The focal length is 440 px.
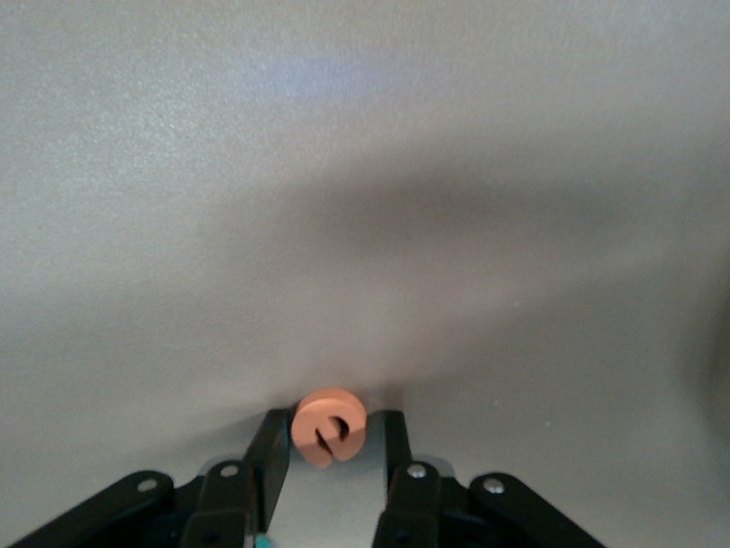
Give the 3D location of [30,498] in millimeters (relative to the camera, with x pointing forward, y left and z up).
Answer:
(162, 125, -82)

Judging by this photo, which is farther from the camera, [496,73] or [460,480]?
[460,480]

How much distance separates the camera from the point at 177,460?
159 millimetres

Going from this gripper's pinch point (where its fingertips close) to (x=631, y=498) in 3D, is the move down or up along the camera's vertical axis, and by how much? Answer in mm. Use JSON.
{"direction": "down", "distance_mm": 24}

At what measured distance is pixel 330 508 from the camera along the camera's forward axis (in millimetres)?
165

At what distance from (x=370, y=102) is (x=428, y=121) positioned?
0.060 feet

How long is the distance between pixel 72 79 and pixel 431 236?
0.117m

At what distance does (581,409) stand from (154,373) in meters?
0.150

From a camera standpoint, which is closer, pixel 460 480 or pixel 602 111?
pixel 602 111

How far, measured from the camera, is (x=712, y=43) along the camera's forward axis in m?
0.127

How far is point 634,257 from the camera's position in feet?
0.467

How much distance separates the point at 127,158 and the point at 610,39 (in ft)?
0.484

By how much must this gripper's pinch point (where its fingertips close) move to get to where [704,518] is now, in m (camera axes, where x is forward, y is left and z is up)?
(0.003, -0.139, -0.033)

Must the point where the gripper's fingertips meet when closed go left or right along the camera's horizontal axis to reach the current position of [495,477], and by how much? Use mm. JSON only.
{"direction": "right", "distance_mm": 43}

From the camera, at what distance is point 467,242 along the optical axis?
14.1cm

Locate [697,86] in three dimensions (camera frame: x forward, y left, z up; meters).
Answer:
(0.130, -0.098, 0.056)

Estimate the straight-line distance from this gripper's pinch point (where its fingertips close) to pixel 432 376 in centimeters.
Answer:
4.3

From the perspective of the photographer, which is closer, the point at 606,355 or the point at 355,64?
the point at 355,64

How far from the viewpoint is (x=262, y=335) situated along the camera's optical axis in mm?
148

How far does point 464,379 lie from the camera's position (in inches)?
6.00

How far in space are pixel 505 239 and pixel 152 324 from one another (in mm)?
119

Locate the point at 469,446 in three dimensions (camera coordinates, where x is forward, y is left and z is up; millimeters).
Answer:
(159, -37, -62)

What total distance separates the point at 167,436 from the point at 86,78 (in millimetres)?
119

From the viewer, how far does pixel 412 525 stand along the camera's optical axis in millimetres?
90

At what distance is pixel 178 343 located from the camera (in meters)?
0.148
